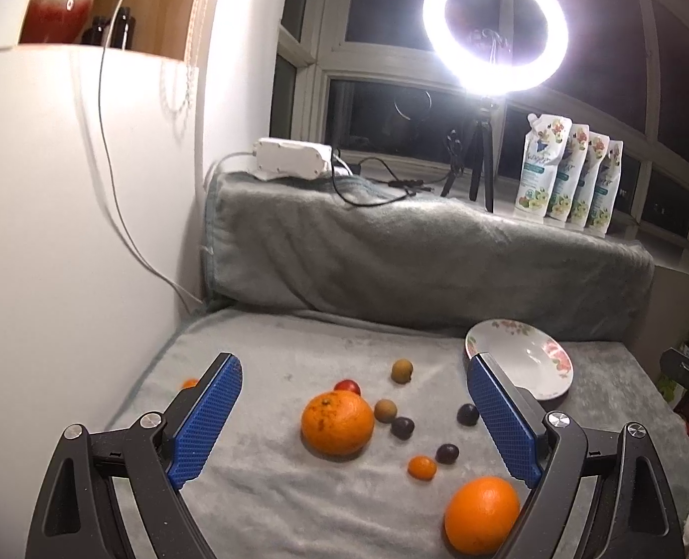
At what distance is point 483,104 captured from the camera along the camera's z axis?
0.440 metres

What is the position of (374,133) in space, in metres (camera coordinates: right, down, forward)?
(0.113, -0.575, 1.113)

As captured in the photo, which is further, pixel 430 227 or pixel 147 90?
pixel 430 227

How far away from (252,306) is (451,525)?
0.430 metres

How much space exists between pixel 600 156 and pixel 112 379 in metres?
0.939

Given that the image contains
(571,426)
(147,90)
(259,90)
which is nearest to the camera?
(571,426)

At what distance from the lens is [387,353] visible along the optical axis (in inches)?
16.92

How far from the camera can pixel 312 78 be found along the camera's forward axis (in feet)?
3.130

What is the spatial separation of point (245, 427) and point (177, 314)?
229 millimetres

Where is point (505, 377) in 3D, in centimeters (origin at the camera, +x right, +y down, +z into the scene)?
(5.4, 3.4, 9.1)

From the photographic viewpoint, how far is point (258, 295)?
0.471 meters

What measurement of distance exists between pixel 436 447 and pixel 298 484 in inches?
5.96

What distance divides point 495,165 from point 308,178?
0.923 m

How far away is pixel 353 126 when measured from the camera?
1106 millimetres

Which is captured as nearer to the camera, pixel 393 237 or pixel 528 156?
pixel 393 237

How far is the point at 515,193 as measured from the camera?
38.43 inches

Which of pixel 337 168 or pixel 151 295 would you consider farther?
pixel 337 168

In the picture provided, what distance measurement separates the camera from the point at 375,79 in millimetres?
965

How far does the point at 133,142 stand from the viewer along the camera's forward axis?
270mm

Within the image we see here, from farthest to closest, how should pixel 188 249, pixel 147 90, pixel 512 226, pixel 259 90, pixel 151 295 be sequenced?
pixel 259 90 > pixel 188 249 > pixel 512 226 > pixel 151 295 > pixel 147 90

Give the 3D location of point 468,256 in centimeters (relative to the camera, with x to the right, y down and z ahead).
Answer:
(17.6, -3.2, 41.4)

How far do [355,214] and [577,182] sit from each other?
500 millimetres

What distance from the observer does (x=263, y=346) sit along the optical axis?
0.419 metres
